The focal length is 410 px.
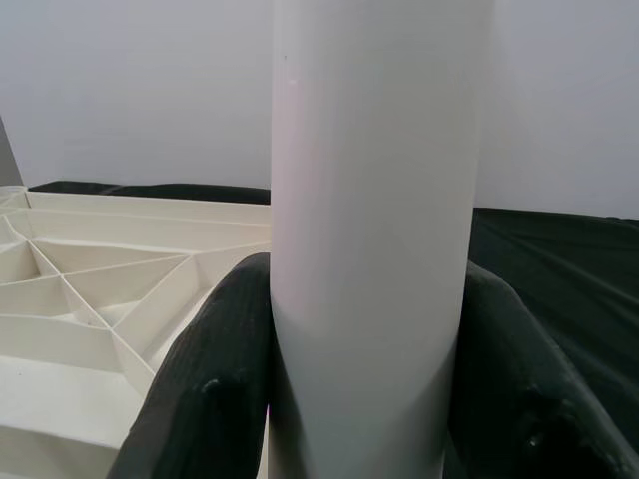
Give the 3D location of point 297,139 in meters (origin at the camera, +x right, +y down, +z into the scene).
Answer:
(-0.004, -0.015, 0.062)

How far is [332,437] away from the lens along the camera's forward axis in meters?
0.066

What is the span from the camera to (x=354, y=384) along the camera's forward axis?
6.4 centimetres

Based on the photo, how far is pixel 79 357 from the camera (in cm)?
24.4

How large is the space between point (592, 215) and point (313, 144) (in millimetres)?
617

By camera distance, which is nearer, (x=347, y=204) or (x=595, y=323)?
(x=347, y=204)

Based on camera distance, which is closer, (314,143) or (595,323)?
(314,143)

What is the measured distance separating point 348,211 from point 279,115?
2.0 cm

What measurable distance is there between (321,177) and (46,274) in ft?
1.179

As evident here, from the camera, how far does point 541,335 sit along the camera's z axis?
6.2cm

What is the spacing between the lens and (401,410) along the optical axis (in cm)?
6.5

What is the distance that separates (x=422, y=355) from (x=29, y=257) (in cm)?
38.5

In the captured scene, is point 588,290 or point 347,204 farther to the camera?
point 588,290

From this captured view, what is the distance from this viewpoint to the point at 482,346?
6.4 centimetres

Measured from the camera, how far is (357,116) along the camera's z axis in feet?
0.191

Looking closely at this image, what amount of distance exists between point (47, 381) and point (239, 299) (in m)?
0.237

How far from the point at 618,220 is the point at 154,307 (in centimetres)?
56.8

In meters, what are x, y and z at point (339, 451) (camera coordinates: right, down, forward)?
(0.003, 0.035, 0.066)

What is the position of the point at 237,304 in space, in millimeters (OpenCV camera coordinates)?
(-13, 11, 66)

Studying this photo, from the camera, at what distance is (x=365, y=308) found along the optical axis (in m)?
0.061

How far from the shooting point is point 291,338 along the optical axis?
0.220 ft
